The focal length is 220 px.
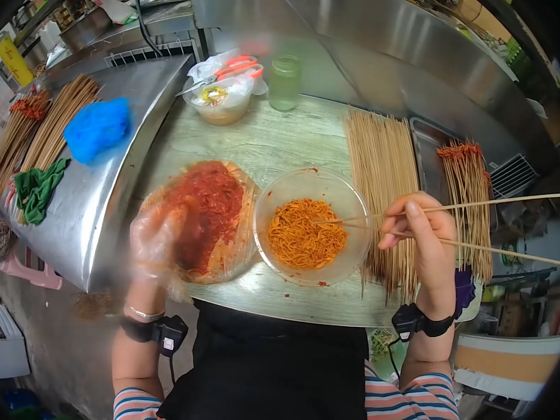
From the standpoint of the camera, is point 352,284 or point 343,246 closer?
point 343,246

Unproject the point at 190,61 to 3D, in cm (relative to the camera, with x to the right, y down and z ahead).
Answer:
(-22.4, -38.9, 42.0)

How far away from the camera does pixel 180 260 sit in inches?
13.12

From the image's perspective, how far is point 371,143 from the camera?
0.476 m

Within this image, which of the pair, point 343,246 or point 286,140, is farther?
point 286,140

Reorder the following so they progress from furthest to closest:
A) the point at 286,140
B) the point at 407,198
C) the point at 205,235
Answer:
1. the point at 286,140
2. the point at 205,235
3. the point at 407,198

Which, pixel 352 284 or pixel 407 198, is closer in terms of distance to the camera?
pixel 407 198

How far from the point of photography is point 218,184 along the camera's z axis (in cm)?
34.3

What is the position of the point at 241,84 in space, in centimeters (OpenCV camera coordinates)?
(-7.8, -27.0, 39.9)

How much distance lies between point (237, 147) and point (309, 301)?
1.164ft

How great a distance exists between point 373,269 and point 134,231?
415 mm

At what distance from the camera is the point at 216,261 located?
1.068 ft

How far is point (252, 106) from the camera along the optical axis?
0.499 m

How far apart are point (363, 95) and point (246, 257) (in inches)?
19.99

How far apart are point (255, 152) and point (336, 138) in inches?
7.78

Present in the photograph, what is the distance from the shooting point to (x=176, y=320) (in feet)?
0.783

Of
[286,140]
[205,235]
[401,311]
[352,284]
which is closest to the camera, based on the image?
[401,311]

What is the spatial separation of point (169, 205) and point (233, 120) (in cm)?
29.6

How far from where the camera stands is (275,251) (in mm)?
354

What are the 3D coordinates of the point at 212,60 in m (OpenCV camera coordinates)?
(-0.153, -0.355, 0.399)

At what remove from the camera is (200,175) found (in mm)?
354

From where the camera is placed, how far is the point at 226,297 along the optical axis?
362 mm

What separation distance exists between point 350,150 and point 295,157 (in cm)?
13.8
